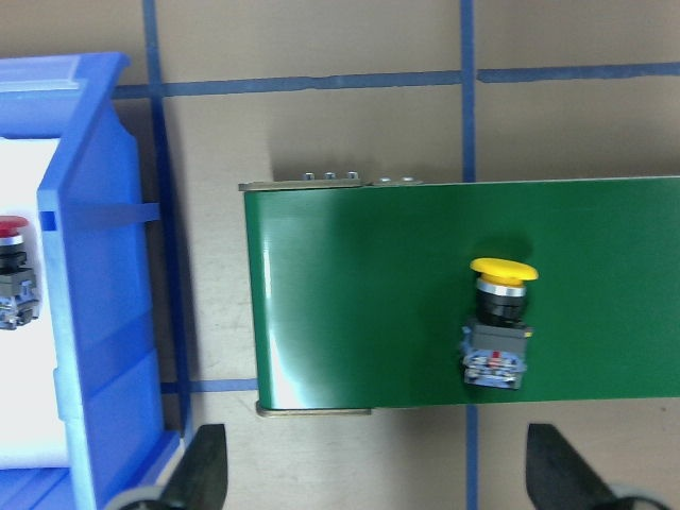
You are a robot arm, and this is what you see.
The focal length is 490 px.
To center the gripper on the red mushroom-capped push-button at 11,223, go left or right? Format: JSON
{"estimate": "left"}
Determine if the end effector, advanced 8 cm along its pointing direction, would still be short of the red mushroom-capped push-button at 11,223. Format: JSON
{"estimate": true}
